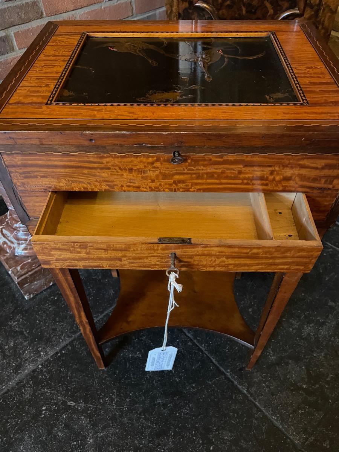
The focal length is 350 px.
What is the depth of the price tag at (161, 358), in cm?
89.0
